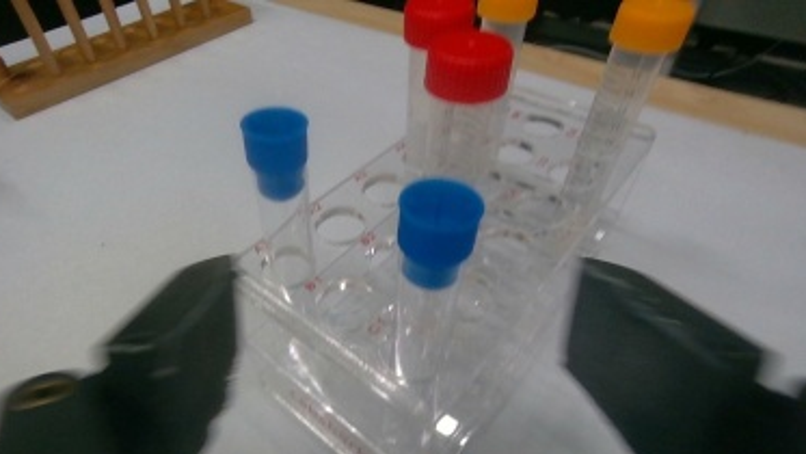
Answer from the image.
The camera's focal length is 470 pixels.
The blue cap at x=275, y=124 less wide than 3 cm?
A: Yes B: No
A: Yes

